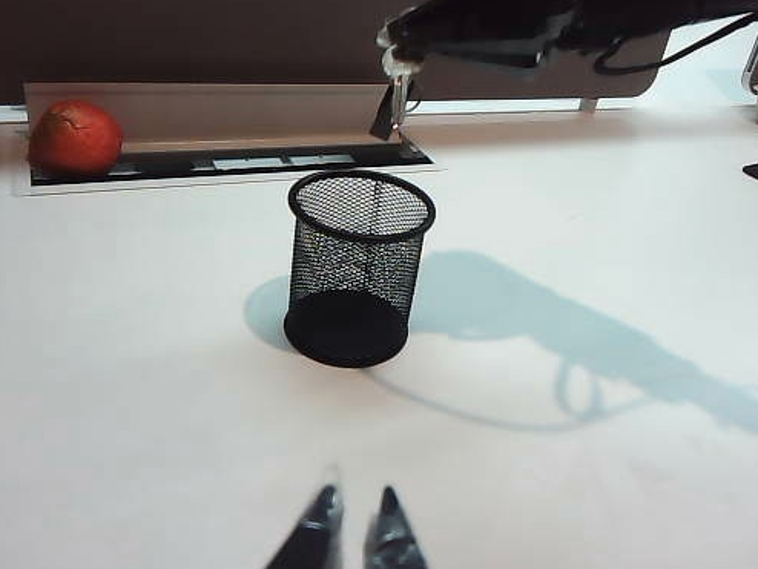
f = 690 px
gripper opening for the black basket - 3.0 inches
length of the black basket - 5.1 inches
